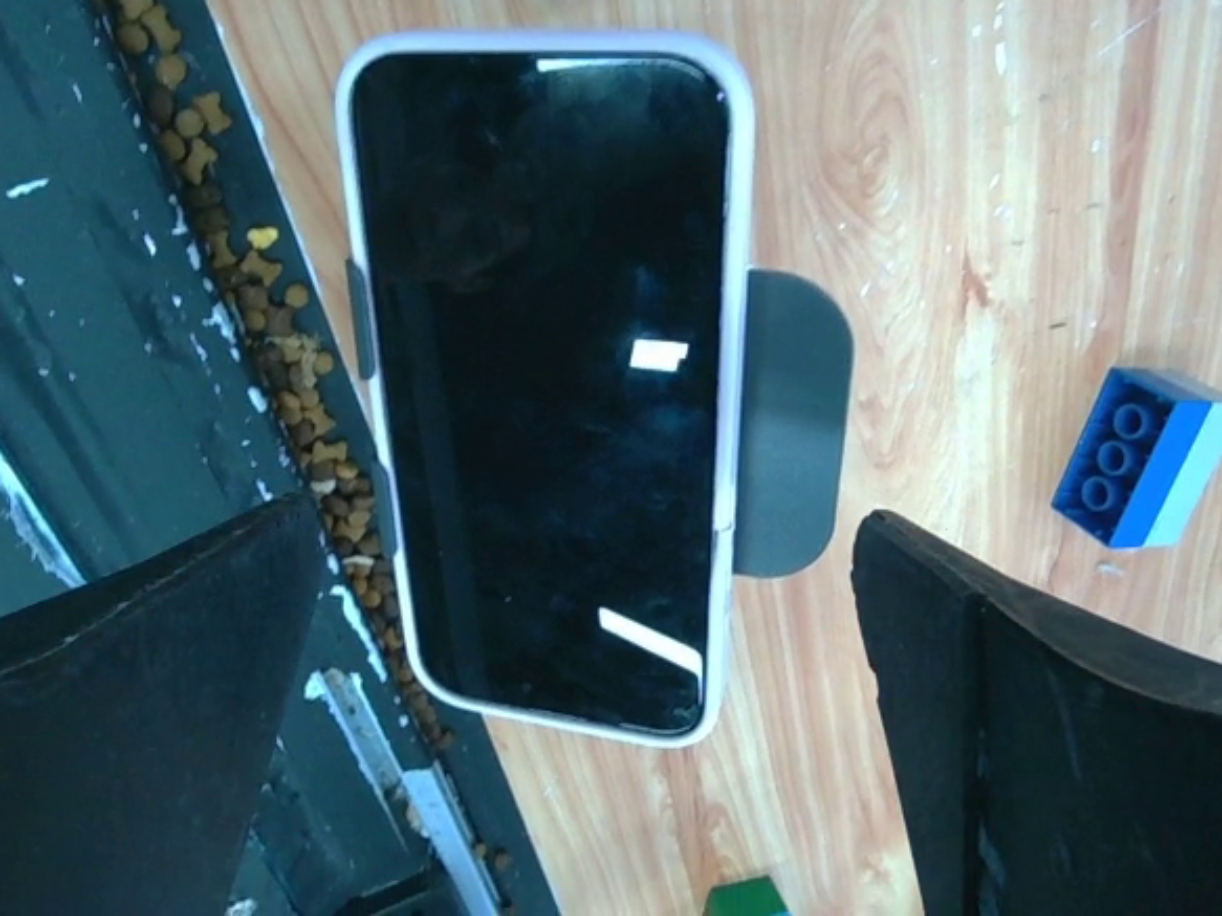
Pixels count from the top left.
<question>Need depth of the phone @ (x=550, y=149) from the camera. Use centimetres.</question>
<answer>About 15 cm.</answer>
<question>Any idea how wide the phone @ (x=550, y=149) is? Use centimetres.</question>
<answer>About 7 cm.</answer>
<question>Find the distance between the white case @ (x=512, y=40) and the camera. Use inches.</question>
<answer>About 6 in.</answer>
